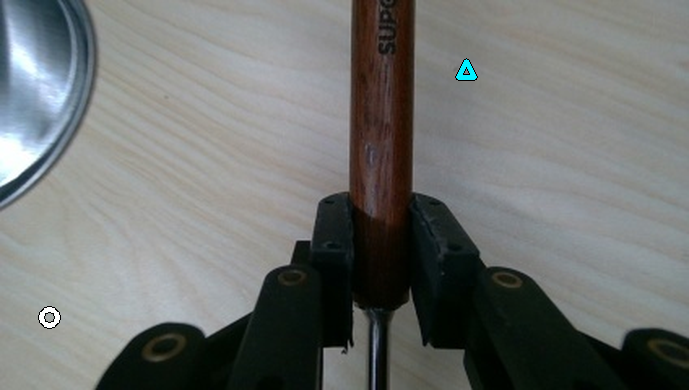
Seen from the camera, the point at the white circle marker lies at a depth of 6 inches.
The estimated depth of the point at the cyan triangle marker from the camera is 6 inches.
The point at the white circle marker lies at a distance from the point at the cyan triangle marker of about 8 inches.
